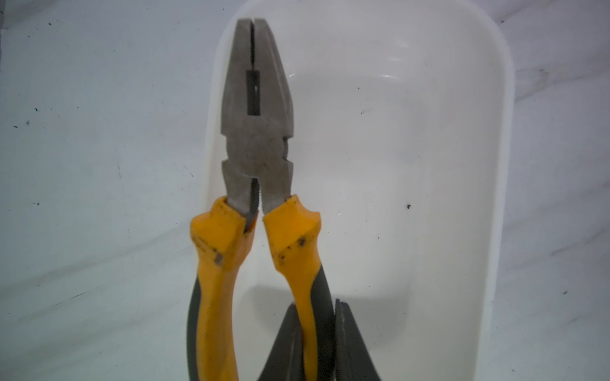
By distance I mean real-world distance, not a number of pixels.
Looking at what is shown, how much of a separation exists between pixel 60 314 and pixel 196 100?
220 millimetres

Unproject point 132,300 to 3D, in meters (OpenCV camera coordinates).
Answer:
(-0.162, 0.091, 0.190)

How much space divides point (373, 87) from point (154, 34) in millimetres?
197

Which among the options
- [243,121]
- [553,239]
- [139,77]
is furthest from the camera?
[139,77]

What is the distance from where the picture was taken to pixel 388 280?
17.6cm

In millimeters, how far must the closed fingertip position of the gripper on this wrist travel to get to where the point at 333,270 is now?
85

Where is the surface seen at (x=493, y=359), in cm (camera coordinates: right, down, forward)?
(14.3, 12.8, 17.2)

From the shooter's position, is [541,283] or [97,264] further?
[97,264]

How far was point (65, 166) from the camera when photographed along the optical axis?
0.194m

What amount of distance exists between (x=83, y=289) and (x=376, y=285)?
0.261 m

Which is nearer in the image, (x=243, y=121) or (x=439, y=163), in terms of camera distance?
(x=243, y=121)

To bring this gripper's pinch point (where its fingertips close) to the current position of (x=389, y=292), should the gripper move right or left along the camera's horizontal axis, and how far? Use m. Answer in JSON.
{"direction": "right", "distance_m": 0.061}

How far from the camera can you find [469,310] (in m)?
0.173

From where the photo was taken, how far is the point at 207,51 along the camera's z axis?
0.186 meters

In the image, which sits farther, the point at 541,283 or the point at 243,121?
the point at 541,283

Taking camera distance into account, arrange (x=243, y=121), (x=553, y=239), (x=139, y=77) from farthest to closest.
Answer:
1. (x=139, y=77)
2. (x=553, y=239)
3. (x=243, y=121)

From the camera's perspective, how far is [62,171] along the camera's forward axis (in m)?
0.194

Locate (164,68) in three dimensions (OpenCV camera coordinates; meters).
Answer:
(-0.133, -0.102, 0.188)

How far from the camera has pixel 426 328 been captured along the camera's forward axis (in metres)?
0.175

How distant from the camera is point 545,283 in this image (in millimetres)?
170

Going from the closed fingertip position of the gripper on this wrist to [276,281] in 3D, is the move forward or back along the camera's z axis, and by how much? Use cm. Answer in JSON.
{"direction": "forward", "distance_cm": 8.3}

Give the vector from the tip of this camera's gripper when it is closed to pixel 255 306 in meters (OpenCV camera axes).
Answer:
(-0.050, 0.041, 0.085)

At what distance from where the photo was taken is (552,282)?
0.556 ft

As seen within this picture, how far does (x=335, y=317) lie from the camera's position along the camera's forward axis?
78 mm

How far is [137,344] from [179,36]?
0.258 m

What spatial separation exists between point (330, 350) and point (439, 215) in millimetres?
146

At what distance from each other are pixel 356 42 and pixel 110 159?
23.5cm
